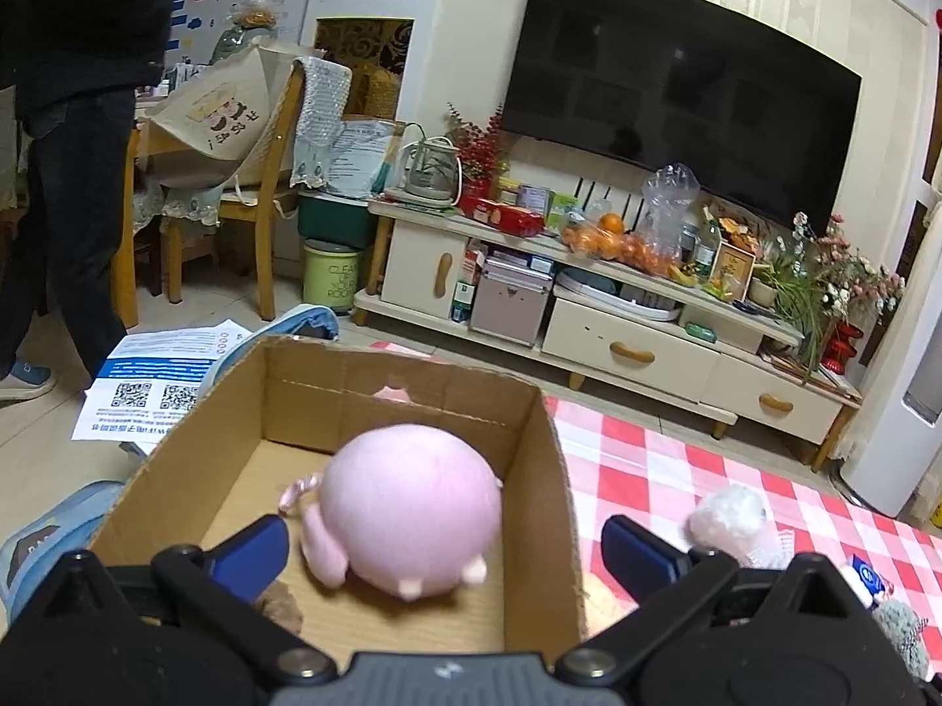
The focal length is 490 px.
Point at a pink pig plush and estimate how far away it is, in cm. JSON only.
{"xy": [408, 512], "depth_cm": 24.2}
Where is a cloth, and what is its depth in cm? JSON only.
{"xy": [328, 81], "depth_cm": 116.9}
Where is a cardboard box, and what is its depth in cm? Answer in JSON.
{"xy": [292, 403], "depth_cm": 34.1}
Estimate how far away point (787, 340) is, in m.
1.151
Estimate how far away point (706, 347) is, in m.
1.218
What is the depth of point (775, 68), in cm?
94.5
